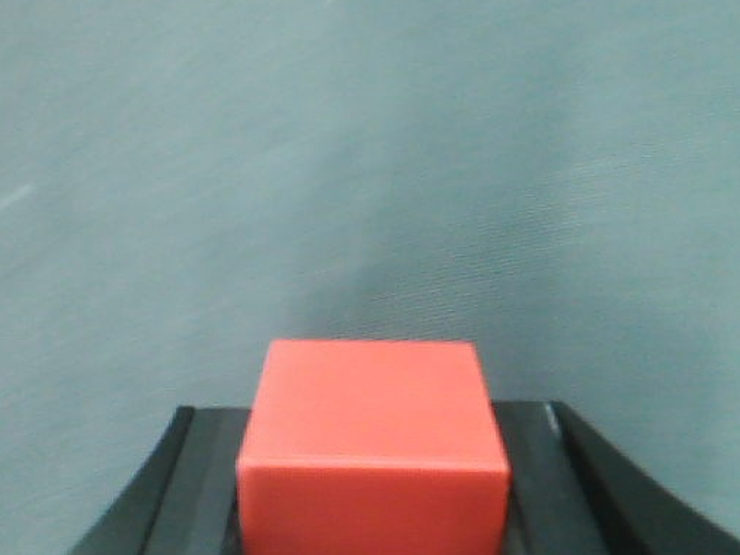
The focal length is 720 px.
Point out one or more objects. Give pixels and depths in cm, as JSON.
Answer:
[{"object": "magnetic block", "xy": [371, 480], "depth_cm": 8.7}]

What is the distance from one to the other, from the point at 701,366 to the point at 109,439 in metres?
0.194

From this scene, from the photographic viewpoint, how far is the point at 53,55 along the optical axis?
26.8cm

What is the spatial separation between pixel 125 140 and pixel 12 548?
0.463 feet

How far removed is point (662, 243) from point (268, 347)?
13.8 cm

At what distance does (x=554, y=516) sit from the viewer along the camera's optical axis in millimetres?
101

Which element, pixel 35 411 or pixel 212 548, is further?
pixel 35 411

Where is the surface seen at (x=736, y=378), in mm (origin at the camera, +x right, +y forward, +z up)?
(118, 237, -33)

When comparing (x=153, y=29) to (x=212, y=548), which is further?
(x=153, y=29)

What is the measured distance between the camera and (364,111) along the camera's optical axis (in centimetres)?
26.0

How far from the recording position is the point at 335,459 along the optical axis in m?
0.087

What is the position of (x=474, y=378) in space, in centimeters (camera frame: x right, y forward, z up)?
(1.5, 10.6, -1.5)

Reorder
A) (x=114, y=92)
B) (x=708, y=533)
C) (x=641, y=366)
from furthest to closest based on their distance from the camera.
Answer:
1. (x=114, y=92)
2. (x=641, y=366)
3. (x=708, y=533)

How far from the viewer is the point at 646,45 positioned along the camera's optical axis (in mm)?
262

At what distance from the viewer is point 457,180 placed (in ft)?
0.831

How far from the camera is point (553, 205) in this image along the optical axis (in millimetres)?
250

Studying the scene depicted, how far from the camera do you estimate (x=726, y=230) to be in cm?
24.7

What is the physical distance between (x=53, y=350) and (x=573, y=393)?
17.4cm
